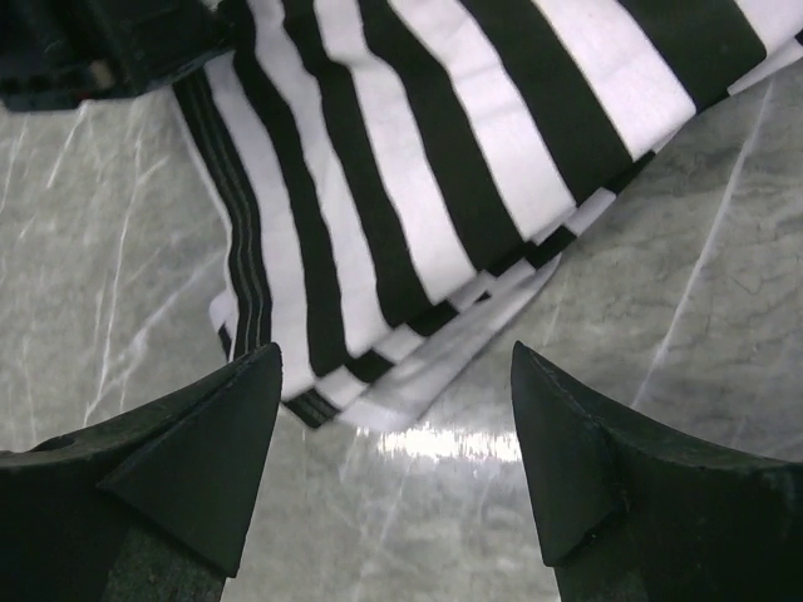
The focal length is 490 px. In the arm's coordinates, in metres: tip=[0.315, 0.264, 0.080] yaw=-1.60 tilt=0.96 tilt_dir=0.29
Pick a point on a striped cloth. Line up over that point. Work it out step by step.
Striped cloth: at (405, 157)
Going straight down, the gripper lands at: (465, 344)
Gap right in the picture ≈ -0.014 m
Gap up in the picture ≈ 0.074 m
Picture right, in the arm's axes = (cos(yaw), sin(yaw)) = (cos(-1.60), sin(-1.60)) = (-0.029, -1.000)
Picture up, in the arm's axes = (-sin(yaw), cos(yaw)) = (1.000, -0.029)
Move = gap right × picture right + gap up × picture up = -0.014 × (-0.029, -1.000) + 0.074 × (1.000, -0.029) = (0.074, 0.012) m
New position = tip + move = (0.315, 0.264) + (0.074, 0.012) = (0.389, 0.276) m
Distance to move = √(0.074² + 0.012²) = 0.075 m
Lined up before the move (within 0.02 m)? 0.075 ≥ 0.02, so no
